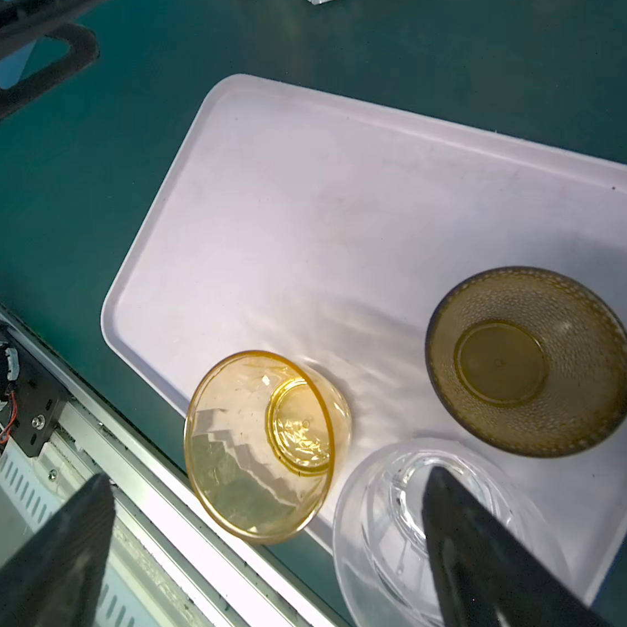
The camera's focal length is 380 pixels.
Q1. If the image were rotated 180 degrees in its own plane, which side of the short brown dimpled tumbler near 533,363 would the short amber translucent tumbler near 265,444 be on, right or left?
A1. Right.

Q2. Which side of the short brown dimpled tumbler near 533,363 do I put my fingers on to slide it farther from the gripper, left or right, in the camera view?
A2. Left.

